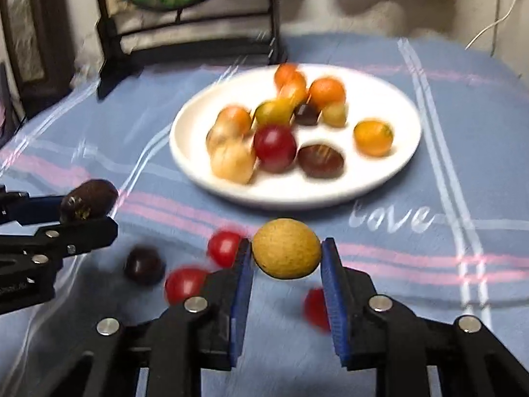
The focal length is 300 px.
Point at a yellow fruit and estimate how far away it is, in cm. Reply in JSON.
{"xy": [286, 248], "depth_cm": 11.0}
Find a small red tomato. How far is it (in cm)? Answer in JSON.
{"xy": [223, 244], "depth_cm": 18.9}
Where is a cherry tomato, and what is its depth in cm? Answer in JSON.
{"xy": [315, 312], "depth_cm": 15.6}
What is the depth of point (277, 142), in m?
0.25
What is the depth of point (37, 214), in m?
0.14
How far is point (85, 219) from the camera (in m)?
0.14
